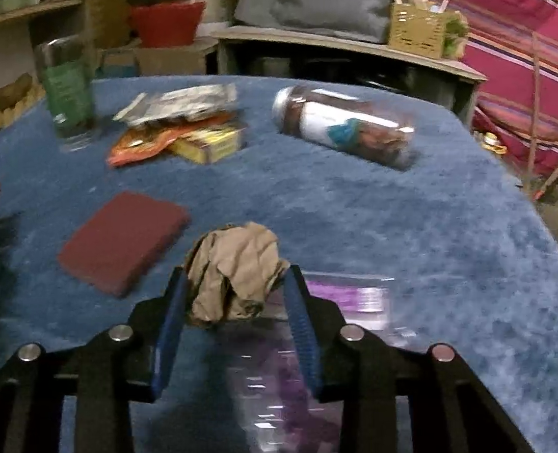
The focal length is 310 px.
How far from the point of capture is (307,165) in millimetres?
291

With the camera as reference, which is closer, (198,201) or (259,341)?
(259,341)

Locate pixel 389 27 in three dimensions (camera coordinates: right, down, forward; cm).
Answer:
(32.7, -53.1, 70.1)

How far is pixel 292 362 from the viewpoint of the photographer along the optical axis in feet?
0.454

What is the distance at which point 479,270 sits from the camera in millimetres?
195

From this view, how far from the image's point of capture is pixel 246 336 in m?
0.149

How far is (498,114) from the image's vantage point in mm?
1057

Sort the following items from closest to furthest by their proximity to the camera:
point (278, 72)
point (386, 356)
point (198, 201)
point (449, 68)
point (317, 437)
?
point (386, 356) < point (317, 437) < point (198, 201) < point (449, 68) < point (278, 72)

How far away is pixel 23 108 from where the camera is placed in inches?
22.15

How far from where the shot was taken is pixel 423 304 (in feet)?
0.573

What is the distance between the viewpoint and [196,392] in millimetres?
128

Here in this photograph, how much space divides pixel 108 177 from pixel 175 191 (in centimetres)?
7.2

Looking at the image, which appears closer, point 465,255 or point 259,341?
point 259,341

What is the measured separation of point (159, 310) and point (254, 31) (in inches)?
34.61

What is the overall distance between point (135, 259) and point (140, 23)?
0.809 meters

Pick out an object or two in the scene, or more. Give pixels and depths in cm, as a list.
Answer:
- crumpled brown paper (234, 274): 11.6 cm

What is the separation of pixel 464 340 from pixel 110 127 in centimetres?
41.1

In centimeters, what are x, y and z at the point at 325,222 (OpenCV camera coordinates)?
(3.4, -0.2, 23.0)
